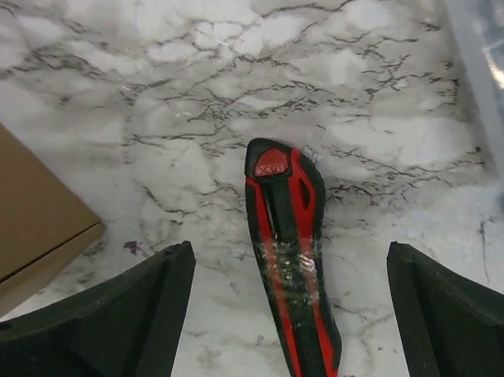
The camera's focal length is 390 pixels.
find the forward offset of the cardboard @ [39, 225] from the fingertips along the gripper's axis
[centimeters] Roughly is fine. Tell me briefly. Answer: Around 3 centimetres to go.
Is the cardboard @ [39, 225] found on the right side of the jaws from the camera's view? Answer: No.
